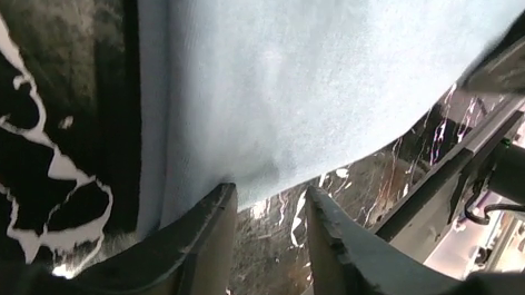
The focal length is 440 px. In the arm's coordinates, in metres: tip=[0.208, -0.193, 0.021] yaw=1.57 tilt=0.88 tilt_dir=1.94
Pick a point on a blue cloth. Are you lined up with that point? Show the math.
Blue cloth: at (316, 5)
Going straight down, the gripper lands at: (249, 187)
Error right in the picture ≈ 0.027 m
Error up in the picture ≈ 0.060 m
Picture right, in the arm's axes = (cos(yaw), sin(yaw)) = (cos(1.57), sin(1.57)) = (0.001, 1.000)
Picture up, in the arm's axes = (-sin(yaw), cos(yaw)) = (-1.000, 0.001)
Move = error right × picture right + error up × picture up = 0.027 × (0.001, 1.000) + 0.060 × (-1.000, 0.001) = (-0.060, 0.027) m
Target = tip + move = (0.208, -0.193) + (-0.060, 0.027) = (0.148, -0.166) m
Length of the move = √((-0.060)² + 0.027²) = 0.066 m
Lined up (within 0.02 m)? 0.066 ≥ 0.02, so no
